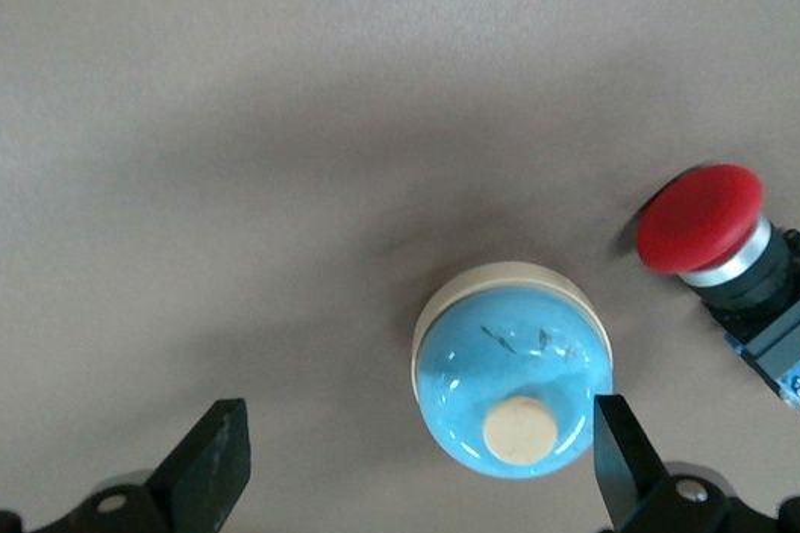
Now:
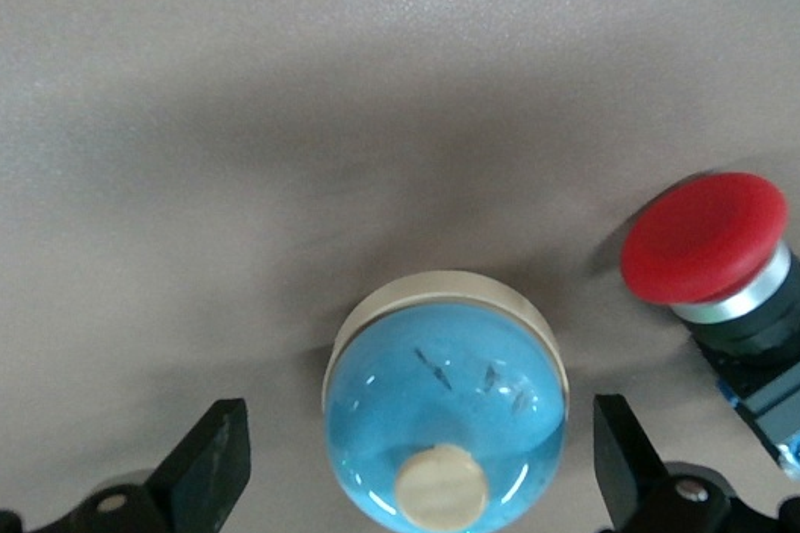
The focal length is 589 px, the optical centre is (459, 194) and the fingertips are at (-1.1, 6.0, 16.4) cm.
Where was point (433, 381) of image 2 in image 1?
[499, 348]
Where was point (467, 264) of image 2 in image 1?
[514, 254]
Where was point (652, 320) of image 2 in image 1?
[667, 289]
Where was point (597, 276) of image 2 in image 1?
[619, 257]
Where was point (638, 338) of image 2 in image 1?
[658, 304]
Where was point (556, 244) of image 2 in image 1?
[583, 234]
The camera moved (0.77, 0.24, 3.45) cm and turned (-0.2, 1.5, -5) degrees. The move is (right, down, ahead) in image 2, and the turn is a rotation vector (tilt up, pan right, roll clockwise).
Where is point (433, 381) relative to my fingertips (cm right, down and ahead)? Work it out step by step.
Match in image 1: (499, 348)
Lens distortion: small
Without the rotation = (499, 348) rotated by (0.2, -1.5, 5) degrees = (470, 348)
Disparity in x = 470 - 433 = 37 px
Pixels from centre = 470 - 459 = 11 px
Depth = (focal length * move right - pixels from centre * move ahead) / disparity = (589 * 0.77 - 11 * 3.45) / 37 = (453.53 - 37.95) / 37 = 415.58 / 37 = 11.2 cm
Right of the camera = (x - centre x) * depth / focal length = (433 - 459) * 11.2 / 589 = -0.5 cm
Down from the camera = (y - centre y) * depth / focal length = (381 - 194) * 11.2 / 589 = 3.6 cm
From the fingertips = (right, down, depth) - fingertips = (-0.5, 3.6, 11.2) - (-1.1, 6.0, 16.4) = (0.6, -2.4, -5.2) cm
Is that point where the fingertips would close? no
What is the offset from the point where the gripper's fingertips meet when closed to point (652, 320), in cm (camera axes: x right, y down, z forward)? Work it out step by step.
Match in image 1: (667, 289)
Lens distortion: small, but there's too little parallax to triangulate reliably
Depth by eye ~ 15.3 cm
Right of the camera = (x - centre x) * depth / focal length = (652 - 459) * 15.3 / 589 = 5.0 cm
Down from the camera = (y - centre y) * depth / focal length = (320 - 194) * 15.3 / 589 = 3.3 cm
From the fingertips = (right, down, depth) - fingertips = (5.0, 3.3, 15.3) - (-1.1, 6.0, 16.4) = (6.1, -2.7, -1.1) cm
Is that point where the fingertips would close? no
